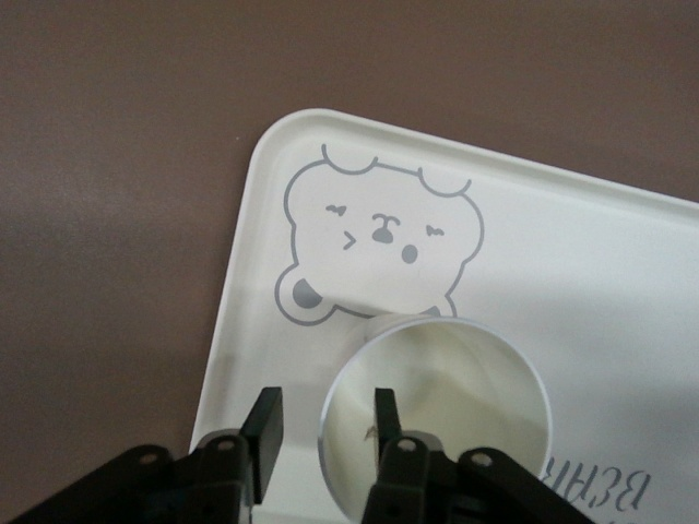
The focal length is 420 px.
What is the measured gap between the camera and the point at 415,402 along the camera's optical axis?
0.684 ft

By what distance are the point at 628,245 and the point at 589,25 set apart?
4.74 inches

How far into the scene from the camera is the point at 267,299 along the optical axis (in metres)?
0.209

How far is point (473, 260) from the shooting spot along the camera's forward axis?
0.721ft

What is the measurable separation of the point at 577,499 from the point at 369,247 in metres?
0.178

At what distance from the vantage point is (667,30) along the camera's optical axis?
0.756 ft

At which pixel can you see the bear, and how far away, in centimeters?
[377,257], 21.4 centimeters

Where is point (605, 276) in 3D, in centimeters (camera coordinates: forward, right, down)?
(22.7, 13.7, 0.5)

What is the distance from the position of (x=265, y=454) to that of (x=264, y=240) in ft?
0.339

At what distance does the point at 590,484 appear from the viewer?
0.229 metres

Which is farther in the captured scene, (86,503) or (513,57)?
(513,57)

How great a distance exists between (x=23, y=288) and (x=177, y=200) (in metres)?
0.084

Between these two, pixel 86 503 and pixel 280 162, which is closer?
pixel 86 503

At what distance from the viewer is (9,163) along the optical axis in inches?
7.83

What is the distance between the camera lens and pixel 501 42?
0.221 metres

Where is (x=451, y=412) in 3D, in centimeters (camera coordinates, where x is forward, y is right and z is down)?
(19.3, 4.5, 6.7)

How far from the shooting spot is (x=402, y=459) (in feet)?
0.363
